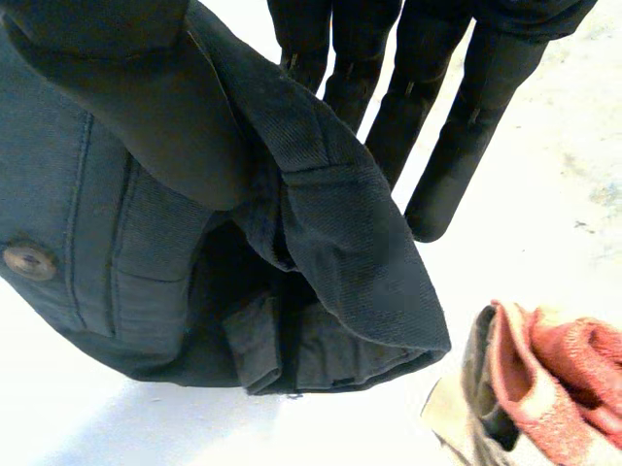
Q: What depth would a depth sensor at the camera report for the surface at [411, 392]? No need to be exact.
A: The surface at [411, 392] has a depth from the camera of 30 cm.
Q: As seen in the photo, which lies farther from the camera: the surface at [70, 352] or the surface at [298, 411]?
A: Ranking the surface at [70, 352] and the surface at [298, 411] by depth, the farther comes out as the surface at [298, 411].
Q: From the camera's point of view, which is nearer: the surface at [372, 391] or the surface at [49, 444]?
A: Between the surface at [372, 391] and the surface at [49, 444], the one more in the foreground is the surface at [49, 444].
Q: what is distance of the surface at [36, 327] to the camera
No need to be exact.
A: The depth at the surface at [36, 327] is 19 cm.
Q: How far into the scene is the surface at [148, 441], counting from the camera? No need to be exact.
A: The z-distance from the camera to the surface at [148, 441] is 18 cm.
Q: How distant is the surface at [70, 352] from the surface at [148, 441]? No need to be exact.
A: The segment joining the surface at [148, 441] and the surface at [70, 352] has a length of 6 cm.
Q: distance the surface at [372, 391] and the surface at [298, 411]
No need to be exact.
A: From the surface at [372, 391] to the surface at [298, 411] it is 7 cm.
